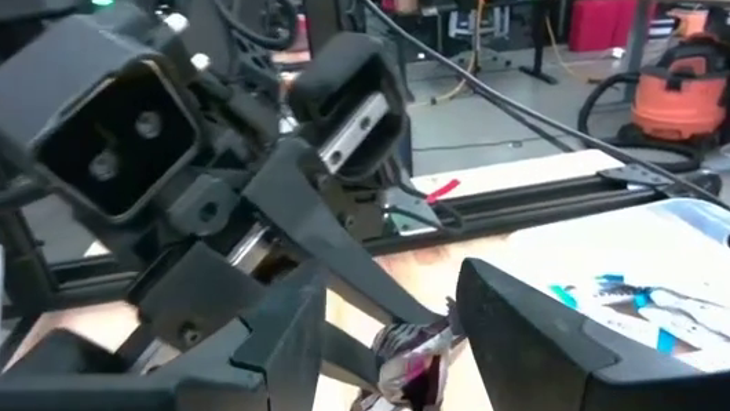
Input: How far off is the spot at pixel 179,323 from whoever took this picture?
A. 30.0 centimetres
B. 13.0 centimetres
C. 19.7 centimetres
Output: B
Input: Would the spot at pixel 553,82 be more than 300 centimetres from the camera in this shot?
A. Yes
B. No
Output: A
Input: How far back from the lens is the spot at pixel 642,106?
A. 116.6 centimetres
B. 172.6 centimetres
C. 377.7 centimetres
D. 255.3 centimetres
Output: D
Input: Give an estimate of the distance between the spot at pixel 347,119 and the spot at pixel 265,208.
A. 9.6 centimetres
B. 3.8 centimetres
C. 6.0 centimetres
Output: C
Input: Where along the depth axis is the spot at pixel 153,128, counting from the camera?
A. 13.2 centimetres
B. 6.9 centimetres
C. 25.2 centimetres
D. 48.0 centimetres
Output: A
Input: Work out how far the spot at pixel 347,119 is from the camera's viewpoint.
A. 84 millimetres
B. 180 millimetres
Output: B
